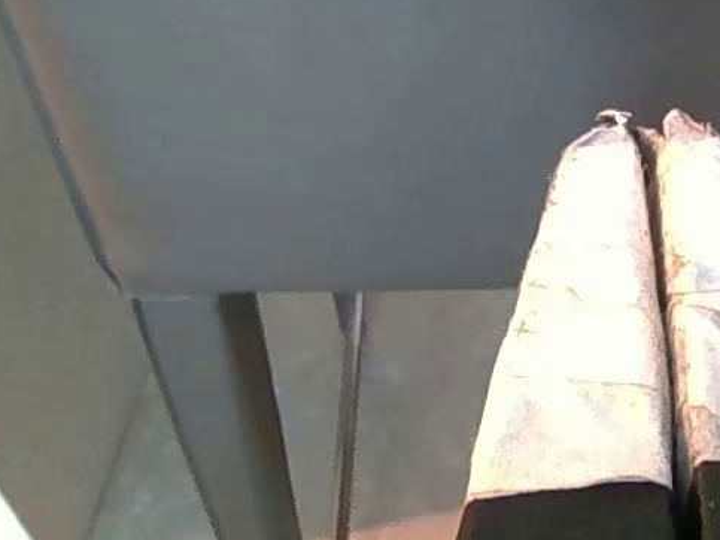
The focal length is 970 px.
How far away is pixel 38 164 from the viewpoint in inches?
34.06

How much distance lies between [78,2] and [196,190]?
89mm

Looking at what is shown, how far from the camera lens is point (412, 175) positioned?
38.4cm

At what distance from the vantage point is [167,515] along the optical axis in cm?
95.9

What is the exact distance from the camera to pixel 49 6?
1.147 ft

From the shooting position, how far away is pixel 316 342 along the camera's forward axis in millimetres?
1079

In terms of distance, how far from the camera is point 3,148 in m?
0.810

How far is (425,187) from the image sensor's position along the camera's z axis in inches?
15.31

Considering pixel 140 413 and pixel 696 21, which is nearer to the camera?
pixel 696 21

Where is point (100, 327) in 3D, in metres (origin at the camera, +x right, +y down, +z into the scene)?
(-0.235, 0.052, 0.981)

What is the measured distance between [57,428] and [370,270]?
55.8 cm

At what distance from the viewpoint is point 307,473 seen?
981mm

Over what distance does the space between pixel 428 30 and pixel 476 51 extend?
1.8 centimetres

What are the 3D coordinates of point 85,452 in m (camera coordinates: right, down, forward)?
(-0.242, 0.165, 0.961)

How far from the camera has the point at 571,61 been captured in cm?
33.3

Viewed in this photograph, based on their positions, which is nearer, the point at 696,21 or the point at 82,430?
the point at 696,21

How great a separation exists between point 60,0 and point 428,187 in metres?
0.146

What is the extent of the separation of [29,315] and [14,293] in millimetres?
29

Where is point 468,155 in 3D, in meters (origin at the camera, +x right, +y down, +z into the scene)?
(0.043, -0.044, 0.373)

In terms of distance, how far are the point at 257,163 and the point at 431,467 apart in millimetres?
619
